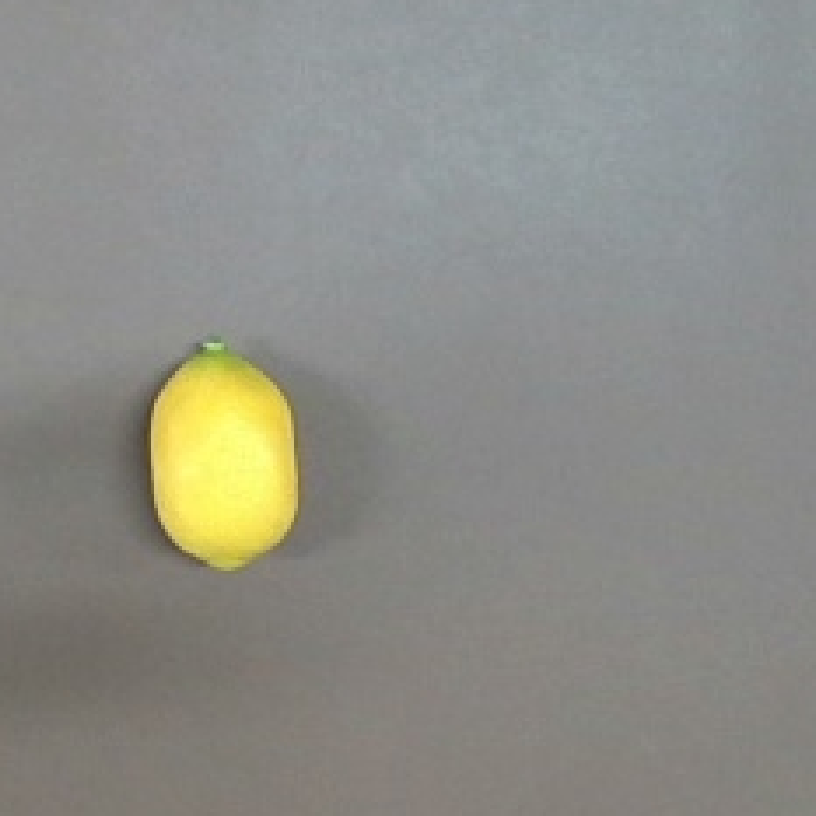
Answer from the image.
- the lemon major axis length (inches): 3.5
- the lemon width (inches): 2.3
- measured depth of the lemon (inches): 20.9
